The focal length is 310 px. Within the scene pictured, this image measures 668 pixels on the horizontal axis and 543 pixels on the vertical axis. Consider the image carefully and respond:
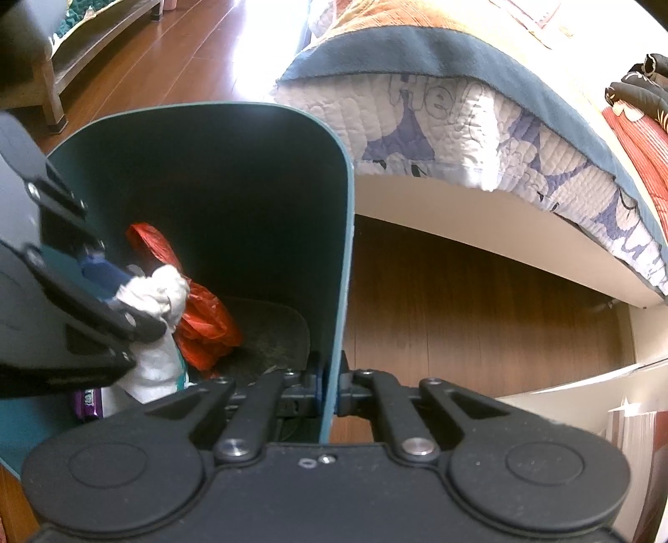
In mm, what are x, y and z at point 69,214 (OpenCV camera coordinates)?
(-125, -35, 109)

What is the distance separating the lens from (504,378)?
58.6cm

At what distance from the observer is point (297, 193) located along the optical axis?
18.3cm

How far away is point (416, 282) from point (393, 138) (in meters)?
0.39

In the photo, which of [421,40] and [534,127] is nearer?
[421,40]

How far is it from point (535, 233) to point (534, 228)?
0.02 metres

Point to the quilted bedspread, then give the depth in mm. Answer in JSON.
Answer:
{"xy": [439, 113], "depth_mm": 198}

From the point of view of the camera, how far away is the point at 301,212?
0.20 metres

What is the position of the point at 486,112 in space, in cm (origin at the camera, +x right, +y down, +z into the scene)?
(11.1, -12.2, 17.1)

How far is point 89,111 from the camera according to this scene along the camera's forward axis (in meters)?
0.45

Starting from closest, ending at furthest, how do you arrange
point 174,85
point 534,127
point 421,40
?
point 421,40, point 534,127, point 174,85

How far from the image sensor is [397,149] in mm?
231

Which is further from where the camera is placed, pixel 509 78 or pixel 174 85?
pixel 174 85

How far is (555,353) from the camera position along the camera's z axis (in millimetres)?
688

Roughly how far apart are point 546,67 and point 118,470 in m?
0.41

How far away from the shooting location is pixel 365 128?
21.9 cm

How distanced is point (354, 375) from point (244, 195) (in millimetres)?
148

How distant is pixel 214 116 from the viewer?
0.14 m

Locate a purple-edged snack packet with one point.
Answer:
(90, 403)
